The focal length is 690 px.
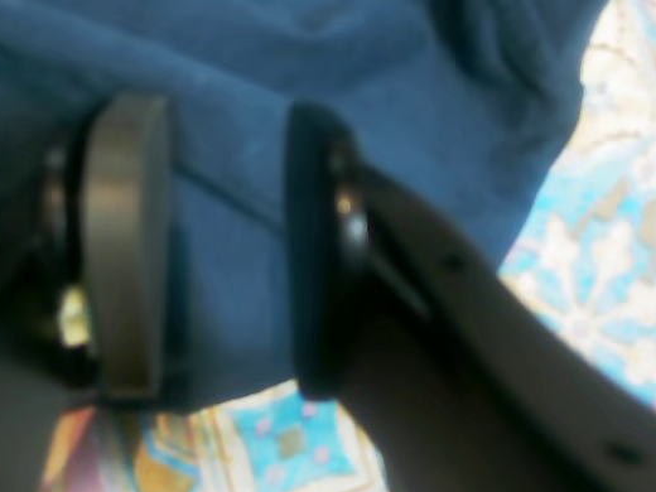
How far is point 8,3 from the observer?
0.143 m

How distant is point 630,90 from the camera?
0.731 feet

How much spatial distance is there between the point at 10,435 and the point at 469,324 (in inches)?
2.07

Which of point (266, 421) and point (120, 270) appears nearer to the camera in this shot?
point (120, 270)

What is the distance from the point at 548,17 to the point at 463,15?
21mm

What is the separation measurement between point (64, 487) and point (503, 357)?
14.5 centimetres

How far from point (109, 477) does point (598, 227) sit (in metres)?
0.156

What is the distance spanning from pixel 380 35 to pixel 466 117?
31mm

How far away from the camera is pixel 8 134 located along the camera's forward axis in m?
0.146

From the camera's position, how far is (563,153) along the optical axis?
0.703 feet

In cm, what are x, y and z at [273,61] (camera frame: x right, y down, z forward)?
(-1.3, -4.4, 16.2)

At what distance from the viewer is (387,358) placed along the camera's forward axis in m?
0.086

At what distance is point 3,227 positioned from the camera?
8.2 cm

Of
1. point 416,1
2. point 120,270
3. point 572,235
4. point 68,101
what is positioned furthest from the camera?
point 572,235

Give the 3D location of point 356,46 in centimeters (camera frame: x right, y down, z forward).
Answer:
(0.6, -4.8, 16.7)

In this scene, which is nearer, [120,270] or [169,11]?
[120,270]

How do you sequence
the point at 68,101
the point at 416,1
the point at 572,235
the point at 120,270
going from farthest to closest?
1. the point at 572,235
2. the point at 416,1
3. the point at 68,101
4. the point at 120,270

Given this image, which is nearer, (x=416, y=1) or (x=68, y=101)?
(x=68, y=101)

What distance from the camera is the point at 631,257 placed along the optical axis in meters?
0.221

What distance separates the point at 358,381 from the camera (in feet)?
0.315

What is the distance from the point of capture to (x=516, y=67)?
7.05 inches

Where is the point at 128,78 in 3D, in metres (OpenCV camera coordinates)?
(-0.046, -0.038, 0.150)

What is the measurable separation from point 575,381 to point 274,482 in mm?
139
